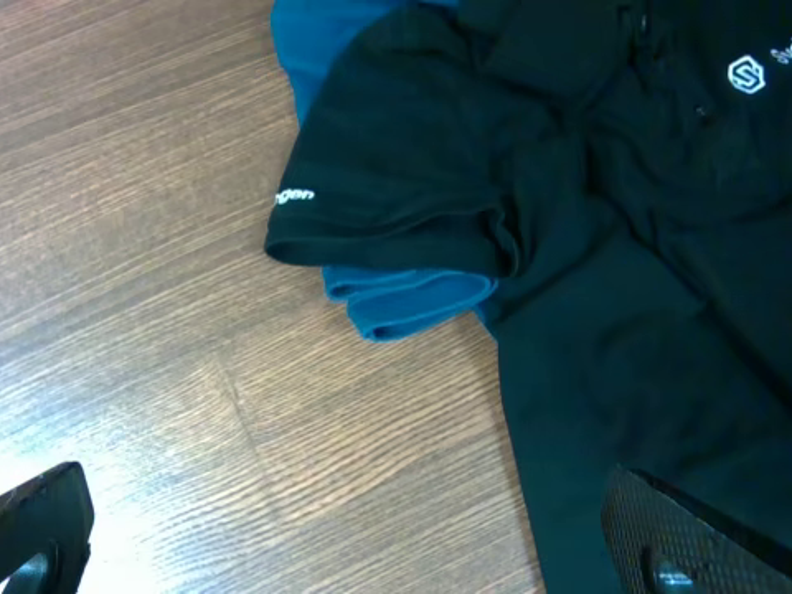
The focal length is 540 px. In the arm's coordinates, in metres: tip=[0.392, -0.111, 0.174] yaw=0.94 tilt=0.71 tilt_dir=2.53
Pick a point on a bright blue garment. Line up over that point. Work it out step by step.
Bright blue garment: pixel (396, 306)
Going straight down, the gripper lands at: (363, 466)
Offset right in the image ≈ 0.017 m
Offset up in the image ≈ 0.078 m
Image right, in the arm's axes = (cos(yaw), sin(yaw)) = (cos(0.94), sin(0.94)) = (0.590, 0.808)
Image up, in the arm's axes = (-sin(yaw), cos(yaw)) = (-0.808, 0.590)
Move = offset right * image right + offset up * image up = 0.017 * (0.590, 0.808) + 0.078 * (-0.808, 0.590) = (-0.053, 0.060) m
New position = tip + move = (0.392, -0.111) + (-0.053, 0.060) = (0.339, -0.051) m
Length of the move = sqrt((-0.053)^2 + 0.060^2) = 0.080 m
Lined up already (within 0.02 m)? 0.080 >= 0.02, so no
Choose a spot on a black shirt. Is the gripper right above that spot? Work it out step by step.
Black shirt: pixel (627, 248)
Going straight down, the gripper lands at: (363, 466)
Offset right in the image ≈ 0.133 m
Offset up in the image ≈ 0.107 m
Image right, in the arm's axes = (cos(yaw), sin(yaw)) = (cos(0.94), sin(0.94)) = (0.590, 0.808)
Image up, in the arm's axes = (-sin(yaw), cos(yaw)) = (-0.808, 0.590)
Move = offset right * image right + offset up * image up = 0.133 * (0.590, 0.808) + 0.107 * (-0.808, 0.590) = (-0.008, 0.171) m
New position = tip + move = (0.392, -0.111) + (-0.008, 0.171) = (0.384, 0.060) m
Length of the move = sqrt((-0.008)^2 + 0.171^2) = 0.171 m
Lined up (within 0.02 m)? 0.171 >= 0.02, so no
